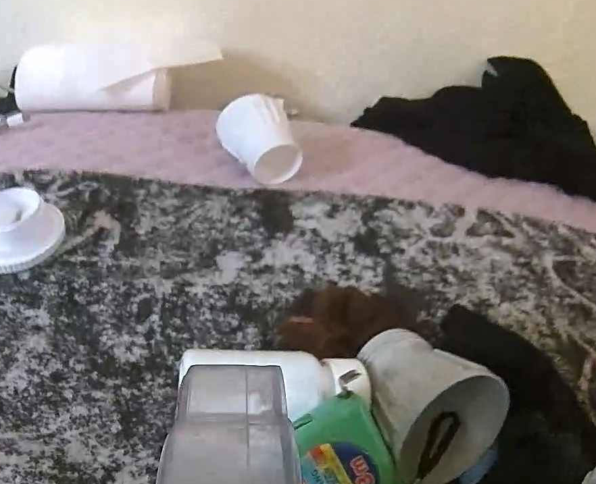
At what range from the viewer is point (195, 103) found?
54.8cm

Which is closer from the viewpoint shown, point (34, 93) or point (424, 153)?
point (34, 93)

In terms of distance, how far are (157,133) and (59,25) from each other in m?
0.223

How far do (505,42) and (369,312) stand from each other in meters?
0.470

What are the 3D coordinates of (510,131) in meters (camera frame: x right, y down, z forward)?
(0.258, -0.143, 0.532)

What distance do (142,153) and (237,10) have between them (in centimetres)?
23.4

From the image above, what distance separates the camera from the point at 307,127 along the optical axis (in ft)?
1.604

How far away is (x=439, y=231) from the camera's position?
366mm

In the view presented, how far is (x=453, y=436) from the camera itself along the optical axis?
0.625ft

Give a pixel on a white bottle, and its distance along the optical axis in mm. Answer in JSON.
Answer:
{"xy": [307, 379], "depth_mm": 185}

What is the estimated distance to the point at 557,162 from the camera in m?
0.520

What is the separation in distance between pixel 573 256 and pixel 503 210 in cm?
8.0

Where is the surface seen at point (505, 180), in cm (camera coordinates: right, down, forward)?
(23.2, -7.6, 49.9)

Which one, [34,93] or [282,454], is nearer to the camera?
[282,454]

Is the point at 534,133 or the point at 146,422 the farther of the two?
the point at 534,133

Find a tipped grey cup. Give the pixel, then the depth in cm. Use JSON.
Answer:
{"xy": [442, 416], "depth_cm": 18.2}

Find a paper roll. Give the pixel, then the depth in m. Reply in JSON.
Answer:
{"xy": [90, 78], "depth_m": 0.422}

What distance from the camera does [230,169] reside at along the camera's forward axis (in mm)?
376

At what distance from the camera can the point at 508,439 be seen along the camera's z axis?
0.177 meters

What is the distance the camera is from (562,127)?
1.806ft

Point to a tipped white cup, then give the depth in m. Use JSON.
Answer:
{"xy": [259, 139], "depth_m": 0.361}

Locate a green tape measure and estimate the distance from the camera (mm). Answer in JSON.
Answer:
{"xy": [347, 463], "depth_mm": 158}
